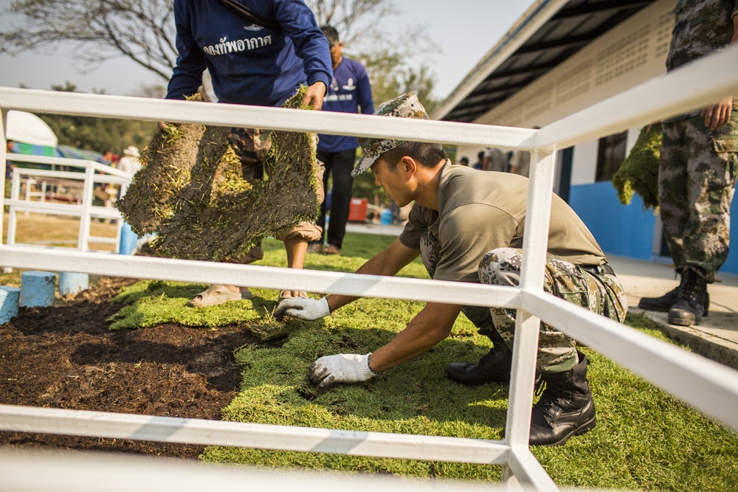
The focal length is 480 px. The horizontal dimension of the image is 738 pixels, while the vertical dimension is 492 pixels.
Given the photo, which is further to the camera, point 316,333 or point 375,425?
point 316,333

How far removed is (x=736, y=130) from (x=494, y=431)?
6.78ft

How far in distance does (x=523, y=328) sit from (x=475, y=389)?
806mm

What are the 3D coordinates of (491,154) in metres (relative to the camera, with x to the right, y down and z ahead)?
(2.17, -1.61, 8.45)

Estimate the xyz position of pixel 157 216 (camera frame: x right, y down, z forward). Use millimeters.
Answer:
(-1097, -153, 2486)

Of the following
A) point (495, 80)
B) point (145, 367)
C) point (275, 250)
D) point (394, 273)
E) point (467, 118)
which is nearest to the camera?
point (145, 367)

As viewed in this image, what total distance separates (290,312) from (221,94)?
4.52 feet

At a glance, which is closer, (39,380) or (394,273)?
(39,380)

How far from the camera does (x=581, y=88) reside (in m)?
8.61

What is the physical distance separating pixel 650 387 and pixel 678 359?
1.55m

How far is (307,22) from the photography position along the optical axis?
8.13ft

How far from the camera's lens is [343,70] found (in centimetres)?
479

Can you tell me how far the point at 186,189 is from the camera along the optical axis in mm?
2588

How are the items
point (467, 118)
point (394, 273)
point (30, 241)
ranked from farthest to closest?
point (467, 118), point (30, 241), point (394, 273)

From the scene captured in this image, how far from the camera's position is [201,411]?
1.61m

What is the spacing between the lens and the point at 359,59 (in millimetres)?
17141

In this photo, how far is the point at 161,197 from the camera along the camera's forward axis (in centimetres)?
254

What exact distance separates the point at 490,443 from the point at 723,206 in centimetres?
214

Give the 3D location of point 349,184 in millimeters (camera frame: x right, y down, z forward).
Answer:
(-197, -617, 4824)

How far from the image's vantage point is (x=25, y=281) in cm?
288

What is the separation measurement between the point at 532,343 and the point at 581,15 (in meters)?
7.16

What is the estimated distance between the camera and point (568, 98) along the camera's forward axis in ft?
30.0
